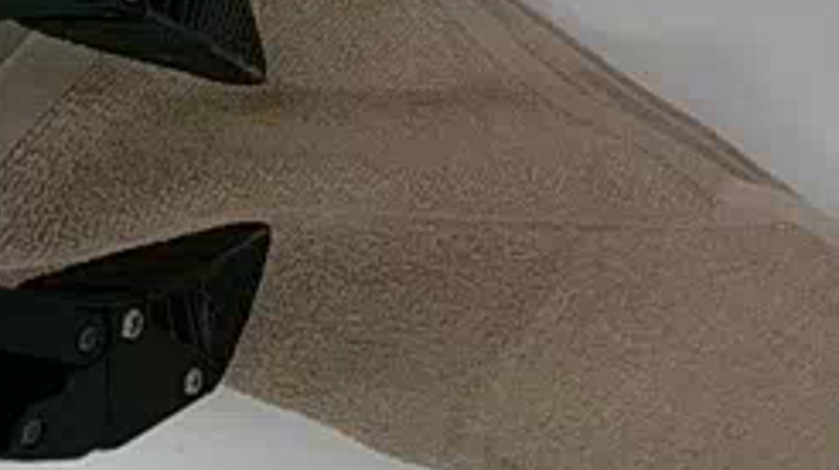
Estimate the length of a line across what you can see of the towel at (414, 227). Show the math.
Real size ≈ 17.3 cm
Edges: (325, 420), (516, 9)
Apparent size = √((516 - 325)² + (420 - 9)²) = 453 px
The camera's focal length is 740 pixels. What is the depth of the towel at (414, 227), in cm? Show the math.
Distance from the camera = focal length · real size / apparent size = 740 · 17.3 / 453 = 28.3 cm
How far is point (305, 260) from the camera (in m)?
0.276
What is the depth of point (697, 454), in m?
0.332
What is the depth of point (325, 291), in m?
0.278
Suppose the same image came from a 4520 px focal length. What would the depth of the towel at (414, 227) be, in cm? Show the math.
Distance from the camera = focal length · real size / apparent size = 4520 · 17.3 / 453 = 172.6 cm
